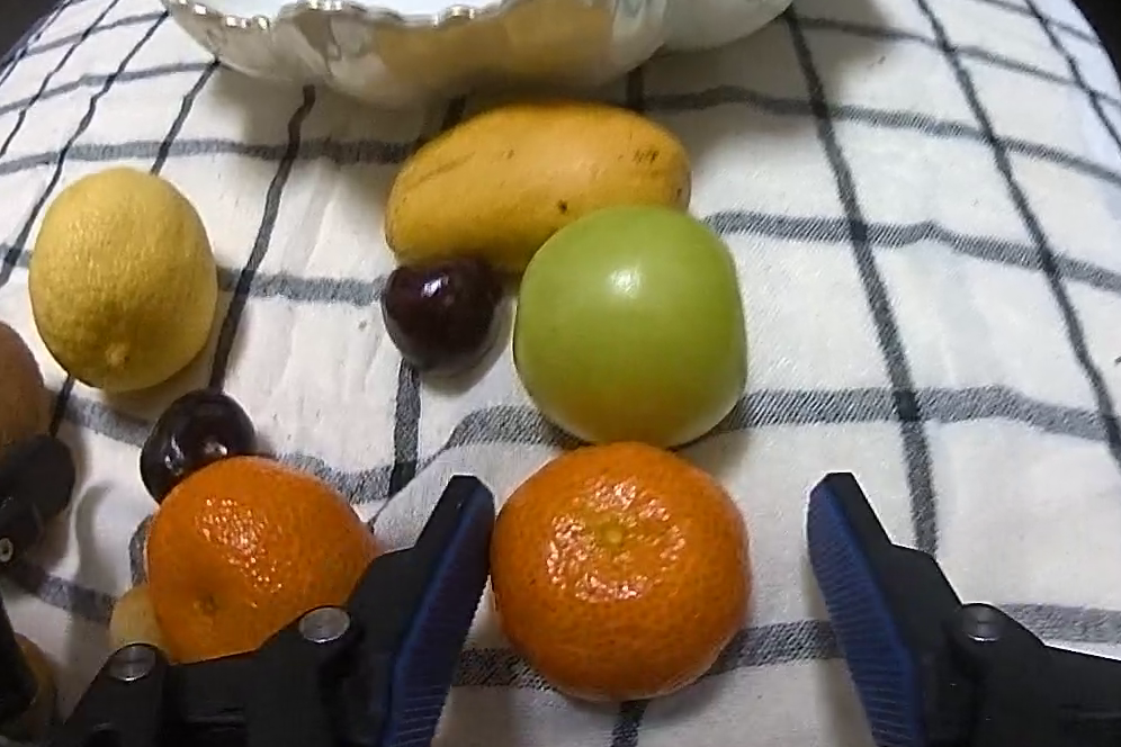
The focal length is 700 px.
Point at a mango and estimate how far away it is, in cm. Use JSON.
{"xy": [539, 186], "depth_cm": 15.2}
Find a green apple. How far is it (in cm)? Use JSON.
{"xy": [629, 326], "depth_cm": 12.1}
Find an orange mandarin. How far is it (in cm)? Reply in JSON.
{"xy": [624, 568], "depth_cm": 10.1}
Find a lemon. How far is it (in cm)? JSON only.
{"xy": [123, 276], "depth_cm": 12.4}
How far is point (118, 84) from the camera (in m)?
0.23
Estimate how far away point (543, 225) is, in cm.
15.2
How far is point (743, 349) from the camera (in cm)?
13.4
